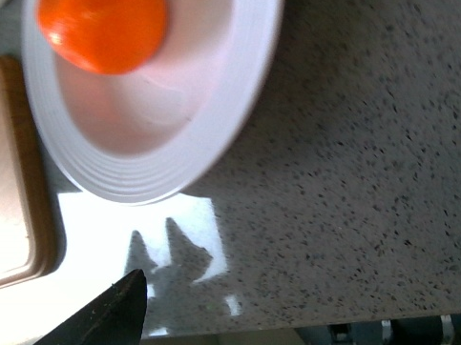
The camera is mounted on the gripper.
* **claw tip to the orange distance:** 181 mm
* **required lateral move for the wooden board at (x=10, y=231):** left
* **approach-axis distance from fingertips to the wooden board:** 213 mm
